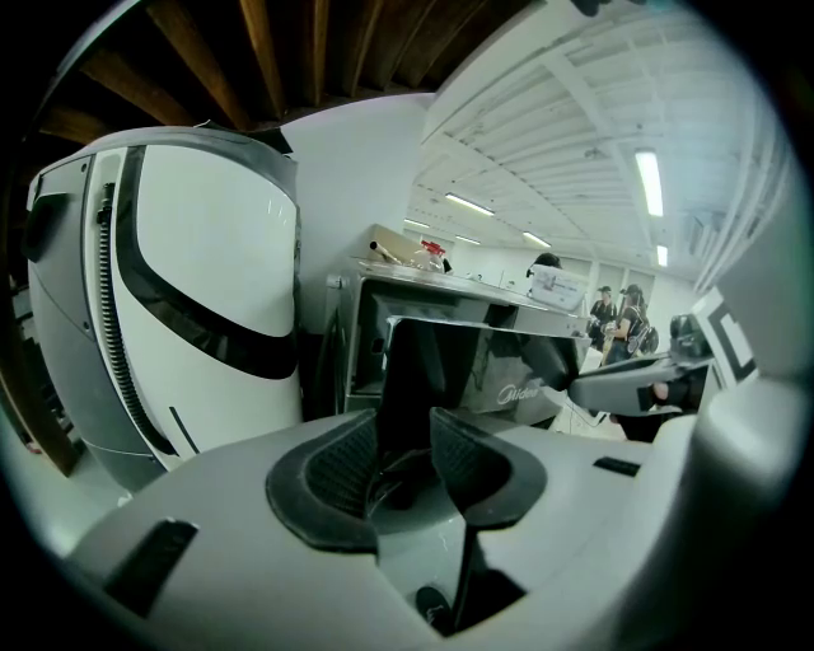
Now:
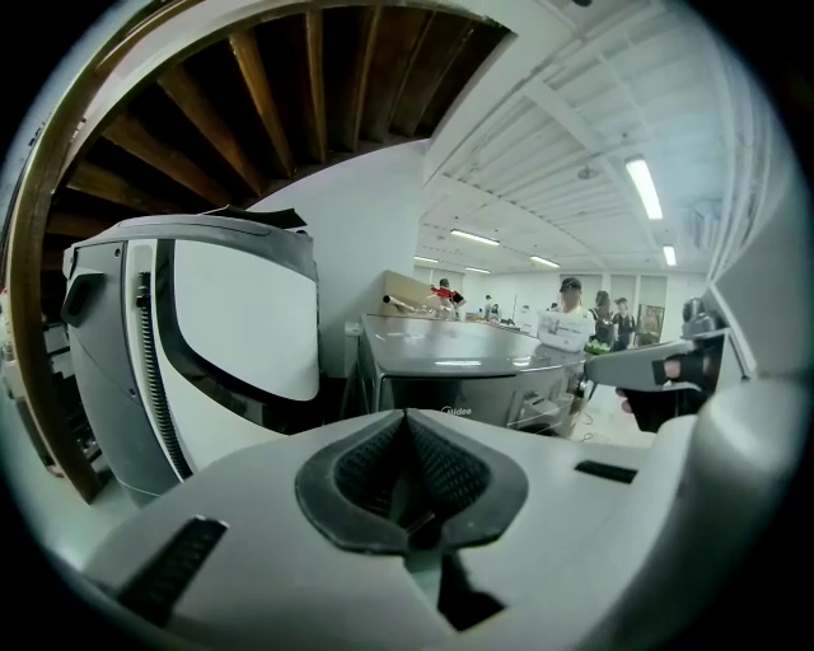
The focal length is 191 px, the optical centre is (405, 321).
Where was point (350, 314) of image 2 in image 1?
[333, 267]
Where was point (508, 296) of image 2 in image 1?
[495, 271]
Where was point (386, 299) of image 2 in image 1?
[373, 245]
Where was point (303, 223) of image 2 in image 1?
[289, 149]
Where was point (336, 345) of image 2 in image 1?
[316, 299]
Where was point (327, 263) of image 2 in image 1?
[312, 213]
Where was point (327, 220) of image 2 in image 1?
[316, 166]
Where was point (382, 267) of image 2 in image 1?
[370, 221]
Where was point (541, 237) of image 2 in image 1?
[536, 214]
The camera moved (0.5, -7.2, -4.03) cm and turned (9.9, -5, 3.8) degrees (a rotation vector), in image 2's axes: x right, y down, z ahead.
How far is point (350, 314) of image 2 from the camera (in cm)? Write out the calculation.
Match in image 1: (333, 267)
Lens distortion: small
Corrected for the turn = (333, 267) rotated by (-9.9, 5, -3.8) degrees = (351, 306)
Shift in y = 306 - 314 = -8 px, too small to triangulate
Depth ≈ 162.6 cm
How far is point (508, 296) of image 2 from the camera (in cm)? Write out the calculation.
Match in image 1: (495, 271)
Lens distortion: small
Corrected for the turn = (495, 271) rotated by (-9.9, 5, -3.8) degrees = (510, 297)
Shift in x = 510 - 508 = 2 px, too small to triangulate
Depth ≈ 515.5 cm
